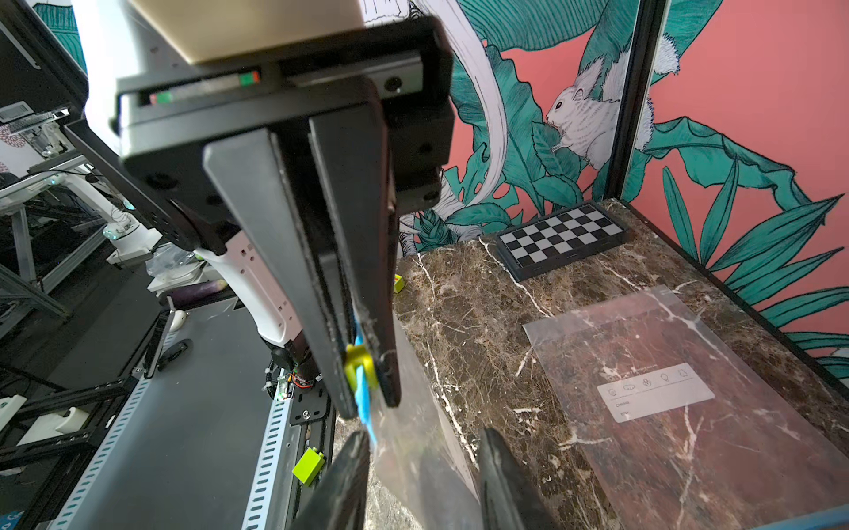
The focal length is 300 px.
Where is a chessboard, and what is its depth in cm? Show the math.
Position in the image: (576, 232)
Endpoints: (502, 259), (611, 219)
Size in pixels = sqrt((611 - 502)^2 + (259 - 219)^2) = 116 px
Physical size: about 24.8 cm
Distance = focal length * physical size / size in pixels = 300 * 24.8 / 116 = 64.1 cm
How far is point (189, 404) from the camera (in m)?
0.61
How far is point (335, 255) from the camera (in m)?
0.10
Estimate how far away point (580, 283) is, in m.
0.59
